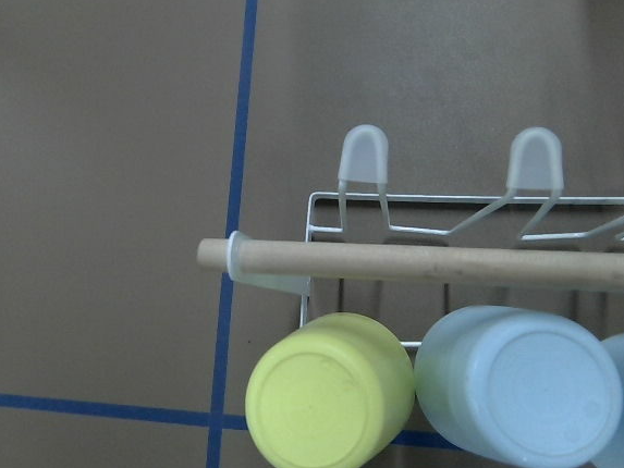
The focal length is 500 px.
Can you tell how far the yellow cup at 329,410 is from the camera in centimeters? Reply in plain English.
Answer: Maybe 19.4 cm.
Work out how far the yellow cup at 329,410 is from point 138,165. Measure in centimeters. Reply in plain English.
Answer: Roughly 28.9 cm.
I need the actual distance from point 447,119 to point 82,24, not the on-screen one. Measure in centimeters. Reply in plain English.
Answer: About 32.6 cm.
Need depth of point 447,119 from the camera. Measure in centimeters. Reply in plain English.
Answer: I'd estimate 37.1 cm.
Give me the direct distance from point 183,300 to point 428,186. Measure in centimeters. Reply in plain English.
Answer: Straight line: 20.2 cm.
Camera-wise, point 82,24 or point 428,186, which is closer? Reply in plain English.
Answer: The nearer one is point 428,186.
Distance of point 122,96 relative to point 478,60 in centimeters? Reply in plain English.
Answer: About 28.7 cm.
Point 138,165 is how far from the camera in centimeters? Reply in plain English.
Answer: Its depth is about 41.0 cm.
